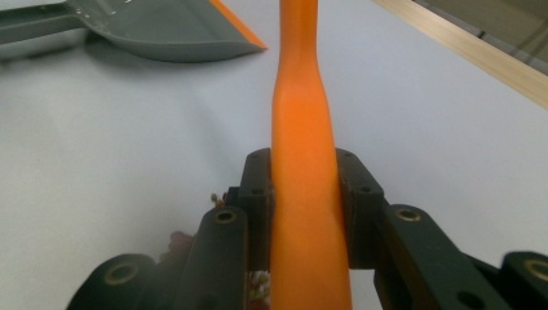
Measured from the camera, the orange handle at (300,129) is 78 mm away.
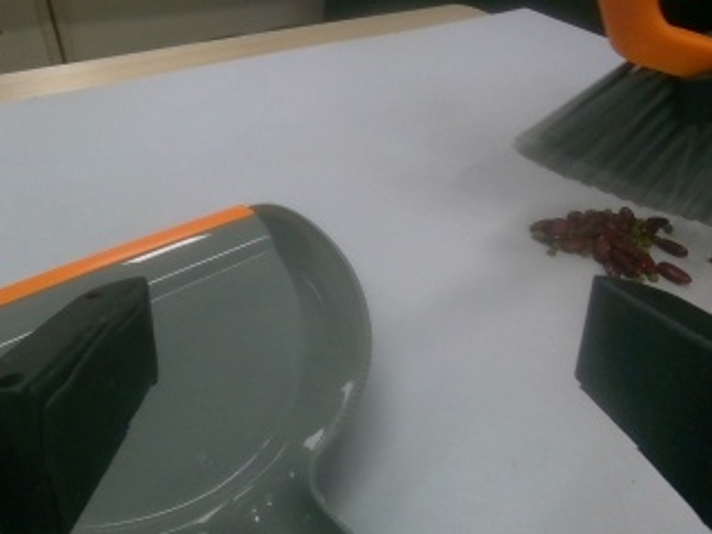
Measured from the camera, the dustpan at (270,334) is 199 mm away.
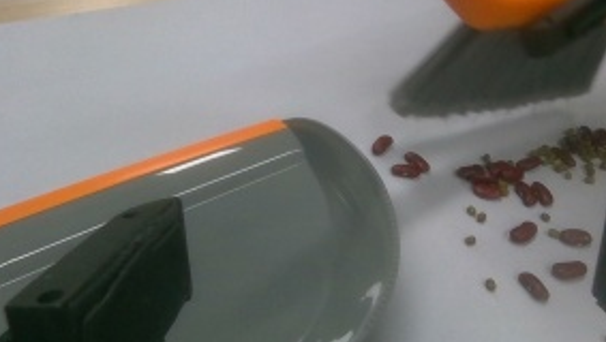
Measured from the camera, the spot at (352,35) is 352 mm away.
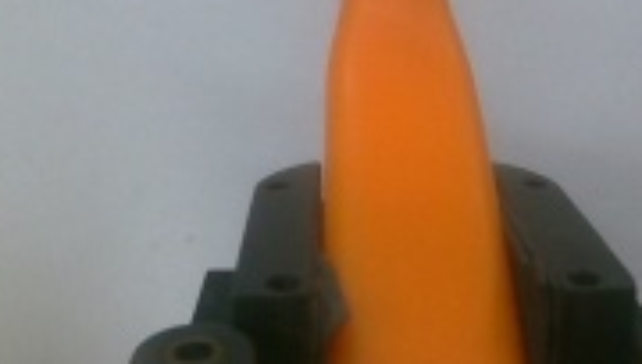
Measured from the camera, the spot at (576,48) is 208 mm away.
